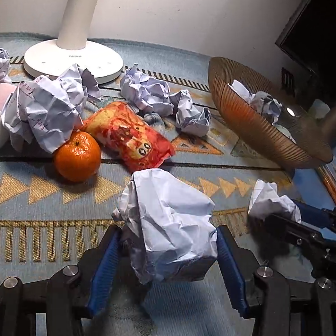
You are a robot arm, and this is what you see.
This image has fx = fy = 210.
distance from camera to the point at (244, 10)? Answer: Approximately 0.351m.
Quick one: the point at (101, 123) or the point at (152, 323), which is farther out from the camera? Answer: The point at (101, 123).
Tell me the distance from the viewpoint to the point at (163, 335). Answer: Approximately 0.110m.
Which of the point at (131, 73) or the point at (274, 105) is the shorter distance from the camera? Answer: The point at (131, 73).
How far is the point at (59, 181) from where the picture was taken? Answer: Approximately 0.155m.
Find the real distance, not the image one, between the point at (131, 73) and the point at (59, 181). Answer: Approximately 0.163m.
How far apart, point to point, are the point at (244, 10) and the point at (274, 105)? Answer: Approximately 0.247m.
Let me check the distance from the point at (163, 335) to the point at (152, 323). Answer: Approximately 0.012m.
